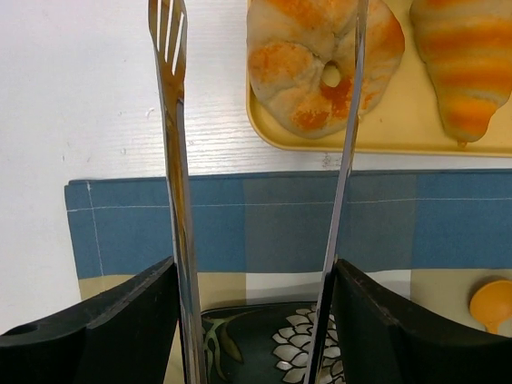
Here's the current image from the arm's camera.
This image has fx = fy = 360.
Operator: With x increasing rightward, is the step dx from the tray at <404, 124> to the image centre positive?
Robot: No.
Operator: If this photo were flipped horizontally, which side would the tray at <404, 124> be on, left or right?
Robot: Left.
